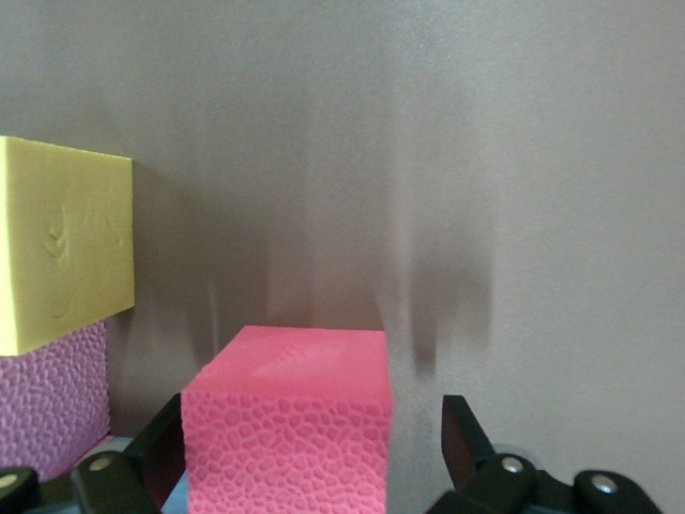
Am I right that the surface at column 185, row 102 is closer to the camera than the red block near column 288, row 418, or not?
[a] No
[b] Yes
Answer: [a]
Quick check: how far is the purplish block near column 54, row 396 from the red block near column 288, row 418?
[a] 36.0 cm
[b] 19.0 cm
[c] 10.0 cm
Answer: [c]
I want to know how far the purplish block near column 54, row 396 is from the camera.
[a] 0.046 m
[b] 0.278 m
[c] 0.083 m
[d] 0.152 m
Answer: [d]
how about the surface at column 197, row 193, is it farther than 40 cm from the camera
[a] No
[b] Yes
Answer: [a]
